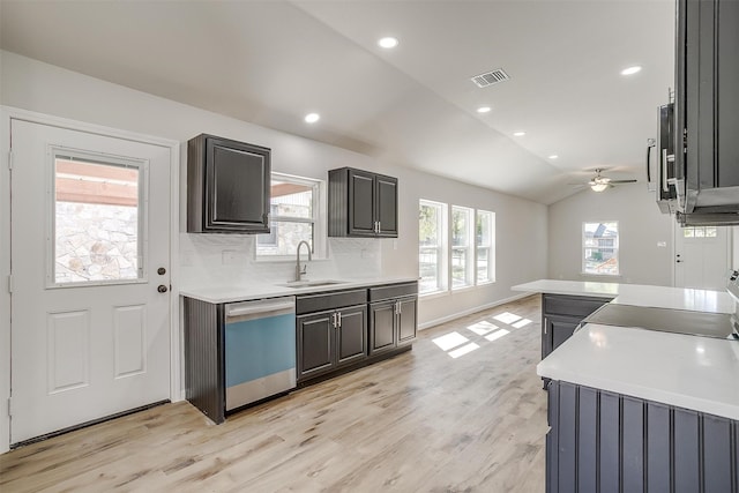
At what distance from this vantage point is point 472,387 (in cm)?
338

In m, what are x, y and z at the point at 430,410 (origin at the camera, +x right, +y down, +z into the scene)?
(0.47, 1.27, 2.91)

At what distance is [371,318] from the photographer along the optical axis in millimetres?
3914

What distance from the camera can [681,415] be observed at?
1004mm

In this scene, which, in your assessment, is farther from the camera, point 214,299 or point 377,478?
point 214,299

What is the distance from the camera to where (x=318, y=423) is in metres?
2.69

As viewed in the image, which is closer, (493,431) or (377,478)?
(377,478)

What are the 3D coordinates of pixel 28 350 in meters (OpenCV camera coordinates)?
(-2.17, 0.66, 2.38)

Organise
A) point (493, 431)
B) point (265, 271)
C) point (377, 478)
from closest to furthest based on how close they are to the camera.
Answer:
point (377, 478) → point (493, 431) → point (265, 271)

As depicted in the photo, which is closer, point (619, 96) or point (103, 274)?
point (103, 274)

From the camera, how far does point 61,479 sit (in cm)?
205

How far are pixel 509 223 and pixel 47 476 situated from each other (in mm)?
8244

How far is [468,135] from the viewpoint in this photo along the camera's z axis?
4855 mm

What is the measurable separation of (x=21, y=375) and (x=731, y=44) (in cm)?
359

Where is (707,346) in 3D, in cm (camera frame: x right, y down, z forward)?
(128, 38, 142)

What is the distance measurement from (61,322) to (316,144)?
8.99 feet

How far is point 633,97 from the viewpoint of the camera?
395cm

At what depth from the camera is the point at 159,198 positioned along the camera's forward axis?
117 inches

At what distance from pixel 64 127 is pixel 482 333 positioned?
16.9 ft

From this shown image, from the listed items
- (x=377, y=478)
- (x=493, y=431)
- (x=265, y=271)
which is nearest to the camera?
(x=377, y=478)

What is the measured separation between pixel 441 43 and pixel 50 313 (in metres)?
3.30

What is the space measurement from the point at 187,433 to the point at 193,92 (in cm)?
252

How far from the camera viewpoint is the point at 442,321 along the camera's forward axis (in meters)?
6.04
